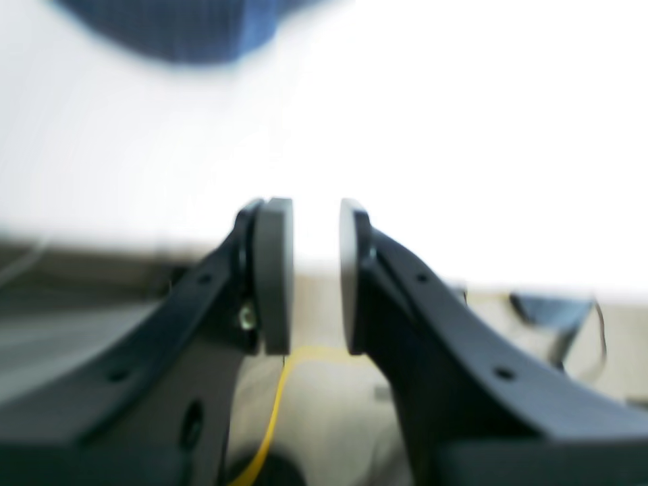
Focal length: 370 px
What's the range from the camera to the spot at pixel (x=586, y=362)?
About 91.8 centimeters.
What's the range from the camera to the spot at pixel (x=636, y=381)?
About 92.6 centimeters.
What's the range from the camera to the spot at pixel (x=642, y=321)?
About 94.5 centimeters.
What's the range from the camera to the spot at pixel (x=597, y=336)?
About 92.5 centimeters.
What's the range from the camera to the spot at pixel (x=572, y=354)?
About 91.4 centimeters.
